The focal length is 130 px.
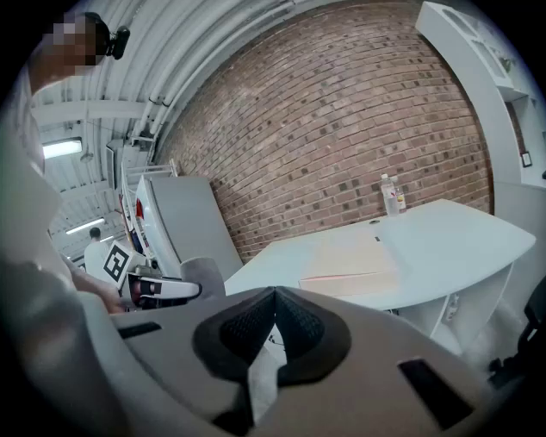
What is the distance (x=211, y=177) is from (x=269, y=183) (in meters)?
0.649

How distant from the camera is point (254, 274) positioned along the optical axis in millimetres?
613

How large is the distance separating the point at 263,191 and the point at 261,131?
0.447 metres

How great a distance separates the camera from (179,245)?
0.762 metres

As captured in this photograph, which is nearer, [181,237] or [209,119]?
[181,237]

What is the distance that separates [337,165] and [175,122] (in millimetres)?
2032

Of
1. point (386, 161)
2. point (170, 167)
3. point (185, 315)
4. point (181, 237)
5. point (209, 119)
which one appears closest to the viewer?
point (185, 315)

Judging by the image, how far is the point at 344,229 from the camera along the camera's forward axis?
695 millimetres

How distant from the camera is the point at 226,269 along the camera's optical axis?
39.96 inches

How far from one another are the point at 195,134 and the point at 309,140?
120.7cm

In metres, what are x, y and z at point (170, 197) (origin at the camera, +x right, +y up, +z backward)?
(-0.737, 0.152, -0.789)

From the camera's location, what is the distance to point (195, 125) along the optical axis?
3.657 ft

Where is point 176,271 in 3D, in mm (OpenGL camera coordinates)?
(-621, -340, -692)

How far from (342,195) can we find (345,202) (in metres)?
0.052

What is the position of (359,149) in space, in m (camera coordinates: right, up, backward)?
(0.492, 0.398, -0.612)

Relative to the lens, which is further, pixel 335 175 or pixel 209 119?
pixel 209 119

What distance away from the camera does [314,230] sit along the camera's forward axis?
0.864 metres

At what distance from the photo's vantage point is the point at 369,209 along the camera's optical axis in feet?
2.193

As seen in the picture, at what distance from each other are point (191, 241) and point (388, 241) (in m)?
1.128

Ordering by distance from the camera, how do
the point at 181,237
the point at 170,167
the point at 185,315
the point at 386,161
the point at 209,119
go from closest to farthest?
the point at 185,315
the point at 386,161
the point at 181,237
the point at 209,119
the point at 170,167

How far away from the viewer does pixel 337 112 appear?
0.601 meters

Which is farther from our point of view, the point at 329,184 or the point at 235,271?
the point at 235,271

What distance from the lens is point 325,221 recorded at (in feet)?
2.676
